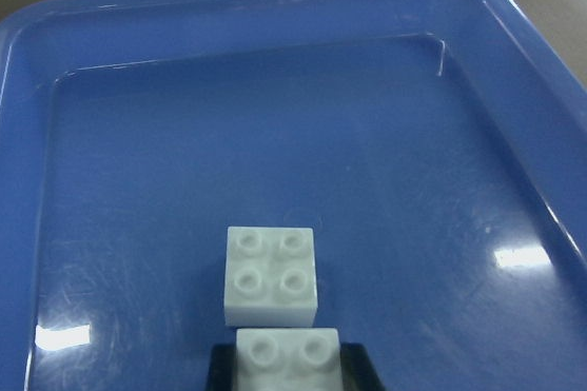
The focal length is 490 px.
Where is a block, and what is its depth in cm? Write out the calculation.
Pixel: (269, 279)
Endpoints: (226, 276), (315, 276)
Apparent size = 315 - 226 = 89 px
Physical size ≈ 3.2 cm
Depth = focal length × physical size / apparent size = 490 × 3.2 / 89 = 17.6 cm
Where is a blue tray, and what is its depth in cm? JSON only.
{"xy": [389, 111], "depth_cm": 24.7}
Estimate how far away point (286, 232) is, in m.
0.183
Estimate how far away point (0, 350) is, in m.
0.167
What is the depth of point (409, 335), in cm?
18.1
